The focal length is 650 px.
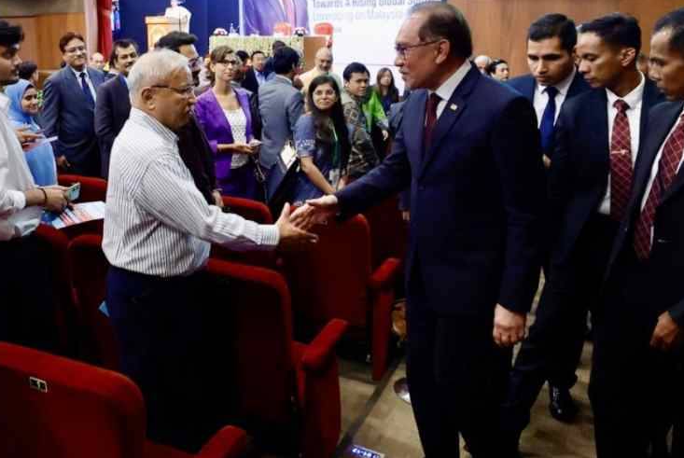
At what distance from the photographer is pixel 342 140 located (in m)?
3.43

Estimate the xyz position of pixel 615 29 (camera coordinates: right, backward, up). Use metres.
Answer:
(0.89, -2.10, 0.65)

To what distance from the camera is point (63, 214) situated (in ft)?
7.35

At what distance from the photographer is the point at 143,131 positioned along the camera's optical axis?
1.72 metres

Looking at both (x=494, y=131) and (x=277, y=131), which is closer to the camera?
(x=494, y=131)

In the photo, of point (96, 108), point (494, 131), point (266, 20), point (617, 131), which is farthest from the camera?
point (266, 20)

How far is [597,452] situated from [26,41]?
10765mm

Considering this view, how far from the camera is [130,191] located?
1.70 metres

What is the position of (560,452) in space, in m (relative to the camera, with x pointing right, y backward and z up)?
(0.77, -2.34, -0.79)

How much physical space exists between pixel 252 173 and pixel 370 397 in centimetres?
162

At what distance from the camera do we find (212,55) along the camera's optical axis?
12.8 feet

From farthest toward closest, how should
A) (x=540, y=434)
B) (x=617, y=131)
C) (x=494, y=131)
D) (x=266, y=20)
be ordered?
(x=266, y=20)
(x=540, y=434)
(x=617, y=131)
(x=494, y=131)

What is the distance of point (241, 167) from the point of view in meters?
3.69

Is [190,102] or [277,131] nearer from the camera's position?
[190,102]

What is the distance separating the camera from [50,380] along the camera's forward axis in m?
1.15

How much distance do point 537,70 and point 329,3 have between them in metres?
7.74

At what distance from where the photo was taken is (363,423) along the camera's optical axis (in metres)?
2.48

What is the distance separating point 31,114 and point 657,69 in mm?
3024

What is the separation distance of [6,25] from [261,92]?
209 centimetres

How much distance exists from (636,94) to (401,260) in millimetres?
1413

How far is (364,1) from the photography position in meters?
9.35

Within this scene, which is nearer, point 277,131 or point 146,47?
point 277,131

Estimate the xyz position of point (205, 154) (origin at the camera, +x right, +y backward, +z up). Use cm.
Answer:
(-60, -283, 33)
